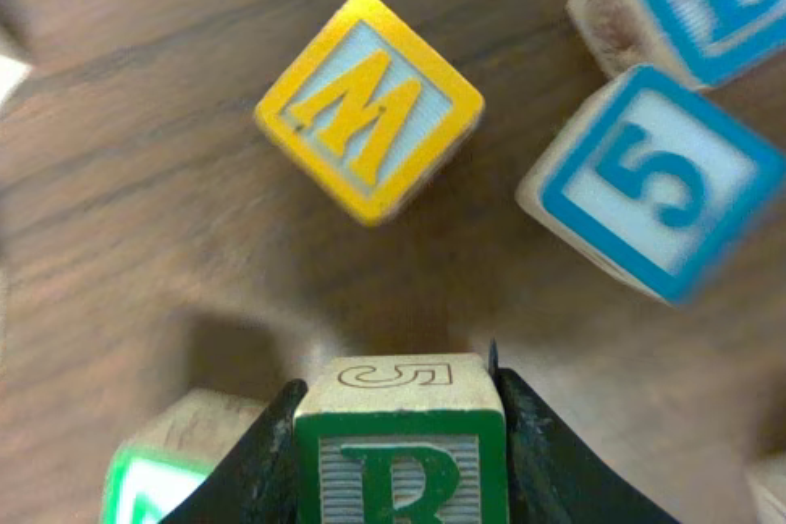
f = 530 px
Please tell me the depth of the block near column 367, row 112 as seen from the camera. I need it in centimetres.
9.2 cm
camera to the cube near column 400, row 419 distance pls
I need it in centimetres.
7.8 cm
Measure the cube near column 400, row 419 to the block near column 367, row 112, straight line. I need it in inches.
2.0 in
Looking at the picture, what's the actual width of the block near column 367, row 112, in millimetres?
31 mm
